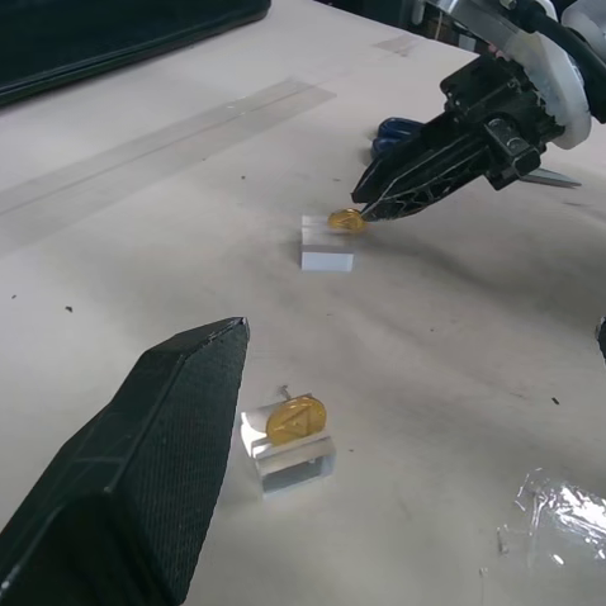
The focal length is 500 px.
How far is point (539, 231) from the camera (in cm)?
35.1
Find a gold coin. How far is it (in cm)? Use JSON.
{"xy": [299, 417], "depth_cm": 19.7}
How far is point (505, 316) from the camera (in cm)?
28.2
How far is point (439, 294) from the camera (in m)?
0.287
